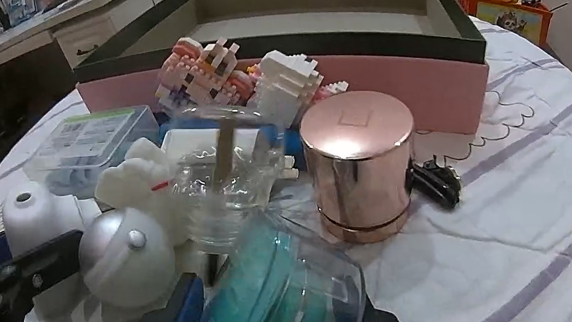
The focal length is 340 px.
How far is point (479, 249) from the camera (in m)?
0.13
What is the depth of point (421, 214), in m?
0.15
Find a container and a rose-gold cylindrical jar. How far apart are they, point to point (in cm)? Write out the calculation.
Container: at (281, 321), depth ≈ 8.5 cm
Rose-gold cylindrical jar: at (355, 136), depth ≈ 12.1 cm
Gap in the image plane ≈ 6.2 cm
Depth gap = 12.1 - 8.5 = 3.6 cm
Total distance = √(gap in the image plane² + depth gap²) = √(6.2² + 3.6²) = 7.2 cm
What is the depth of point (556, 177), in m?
0.14
